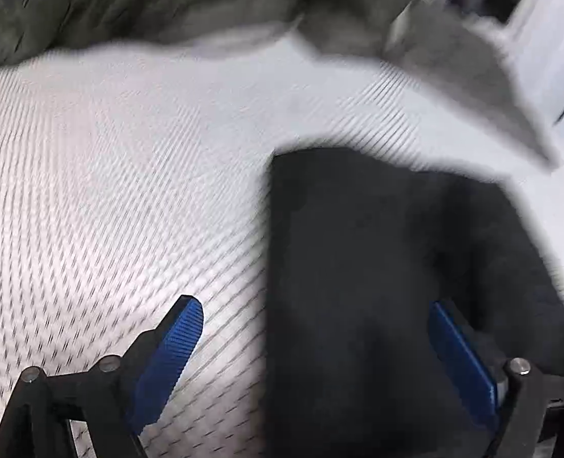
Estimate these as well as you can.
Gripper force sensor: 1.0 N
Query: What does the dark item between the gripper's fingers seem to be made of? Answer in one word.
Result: Fabric
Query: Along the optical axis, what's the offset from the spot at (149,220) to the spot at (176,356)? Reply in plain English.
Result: That's about -97mm.
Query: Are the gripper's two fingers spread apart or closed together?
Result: The gripper's two fingers are spread apart.
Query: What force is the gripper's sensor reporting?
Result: 1.0 N
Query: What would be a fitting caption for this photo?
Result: A robot gripper with blue pads reaches over a dark cloth lying on a white textured surface.
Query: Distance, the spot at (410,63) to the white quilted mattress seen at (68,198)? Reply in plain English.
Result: Estimated: 644mm.
